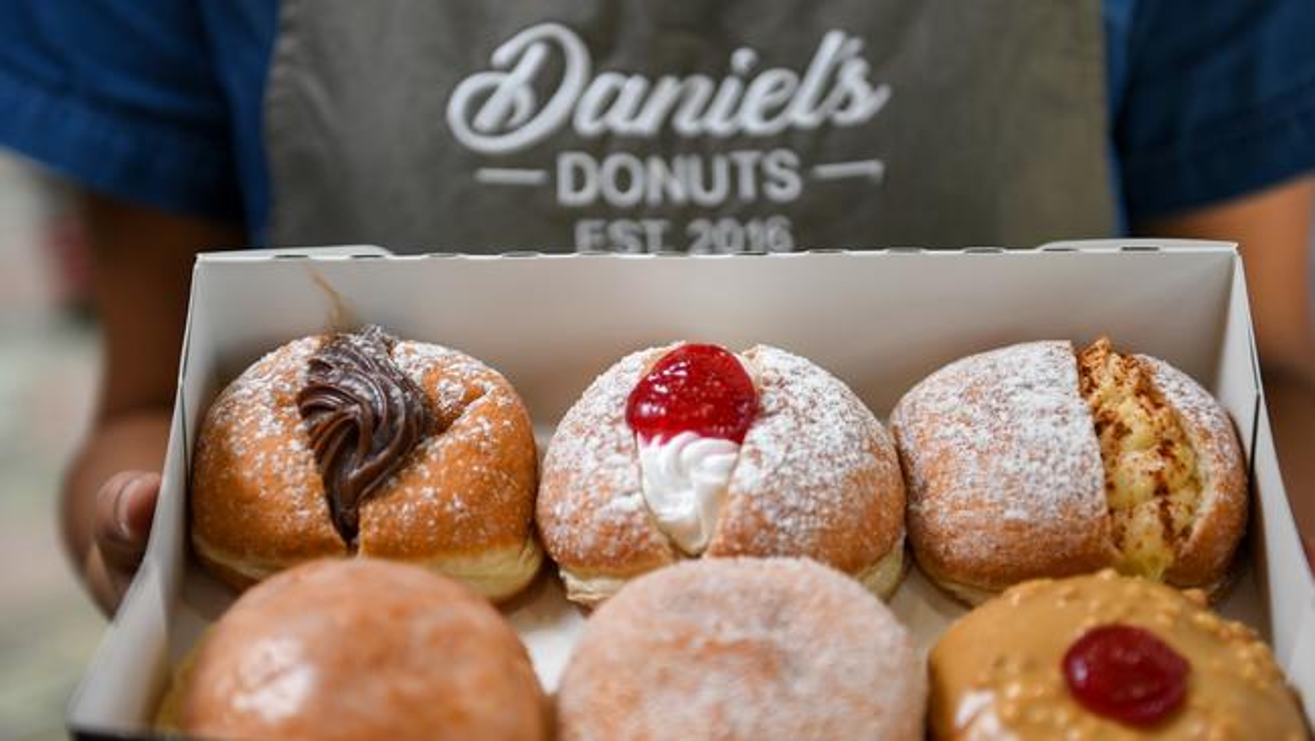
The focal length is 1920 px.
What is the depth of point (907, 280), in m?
0.549
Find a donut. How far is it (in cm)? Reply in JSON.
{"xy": [719, 470], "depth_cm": 49.8}
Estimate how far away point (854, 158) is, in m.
0.631
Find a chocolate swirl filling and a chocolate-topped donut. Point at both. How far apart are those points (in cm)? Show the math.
Chocolate swirl filling: pixel (361, 420), depth ≈ 51.1 cm
Chocolate-topped donut: pixel (367, 464), depth ≈ 50.7 cm
Offset across the image ≈ 1.2 cm
Depth offset = 51.1 - 50.7 = 0.4 cm
Total distance = √(offset across the image² + depth offset²) = √(1.2² + 0.4²) = 1.3 cm
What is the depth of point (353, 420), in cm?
51.3
